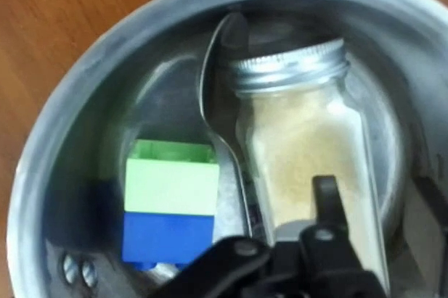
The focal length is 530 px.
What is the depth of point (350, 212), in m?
0.176
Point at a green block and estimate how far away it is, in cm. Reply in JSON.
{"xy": [173, 170], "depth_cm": 18.0}
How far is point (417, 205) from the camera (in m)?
0.156
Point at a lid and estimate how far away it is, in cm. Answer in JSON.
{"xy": [308, 64], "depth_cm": 16.7}
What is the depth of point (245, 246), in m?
0.119
